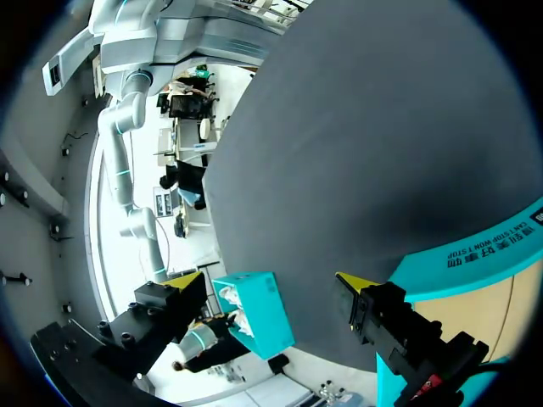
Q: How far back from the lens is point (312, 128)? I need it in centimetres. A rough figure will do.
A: 36
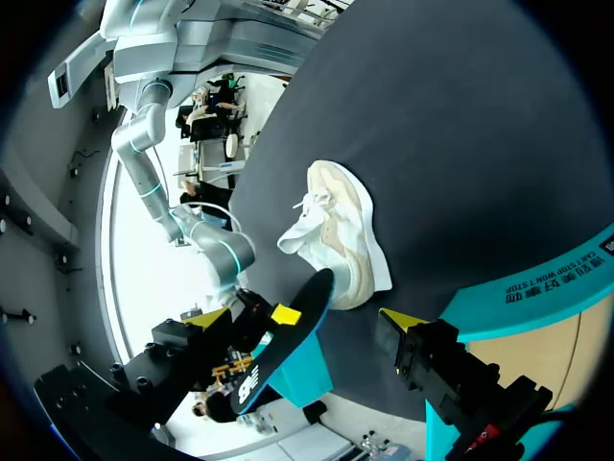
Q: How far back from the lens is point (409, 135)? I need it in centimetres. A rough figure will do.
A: 26
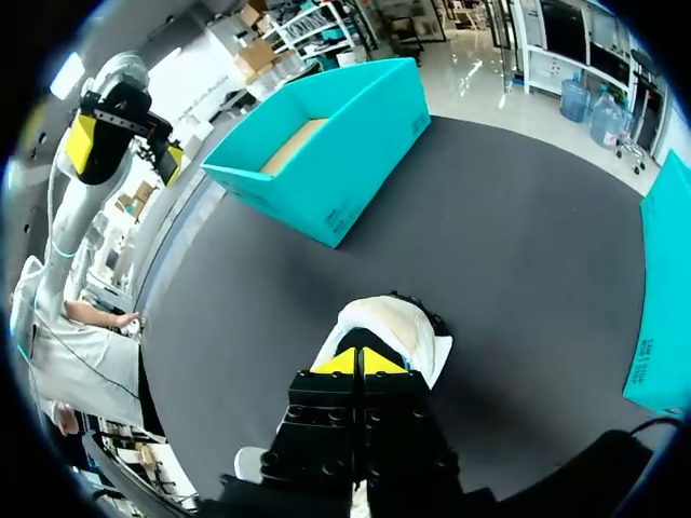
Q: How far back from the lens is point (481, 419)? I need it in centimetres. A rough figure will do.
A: 16
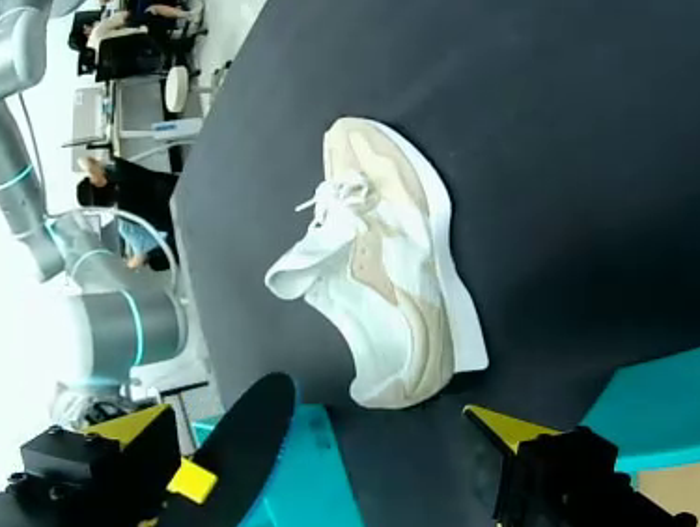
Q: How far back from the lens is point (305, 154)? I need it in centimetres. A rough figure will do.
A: 53
